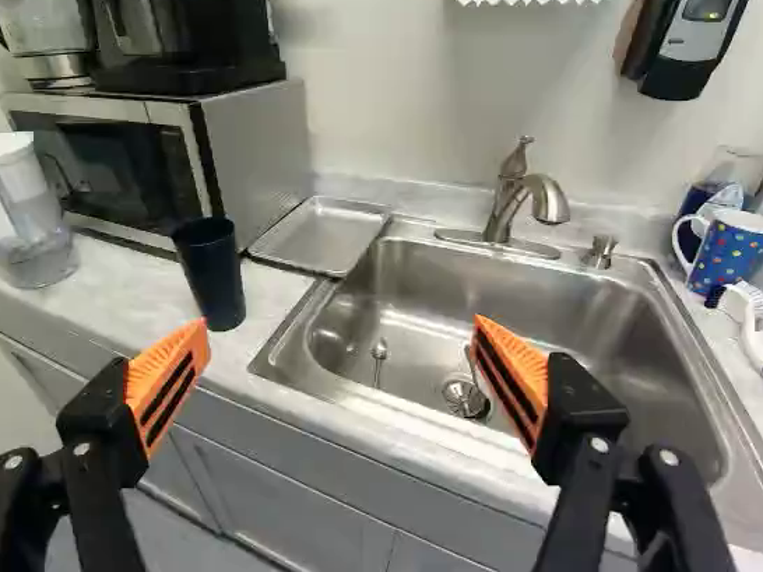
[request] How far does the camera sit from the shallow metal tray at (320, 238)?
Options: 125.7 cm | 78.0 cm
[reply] 78.0 cm
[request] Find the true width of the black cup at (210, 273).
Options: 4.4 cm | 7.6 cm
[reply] 7.6 cm
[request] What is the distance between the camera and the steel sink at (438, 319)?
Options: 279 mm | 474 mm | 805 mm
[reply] 805 mm
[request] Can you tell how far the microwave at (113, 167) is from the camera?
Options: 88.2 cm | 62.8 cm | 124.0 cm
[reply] 62.8 cm
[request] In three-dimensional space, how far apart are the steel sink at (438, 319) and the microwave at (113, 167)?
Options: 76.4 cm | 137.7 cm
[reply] 76.4 cm
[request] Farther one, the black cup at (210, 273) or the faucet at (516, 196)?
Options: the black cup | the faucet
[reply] the faucet
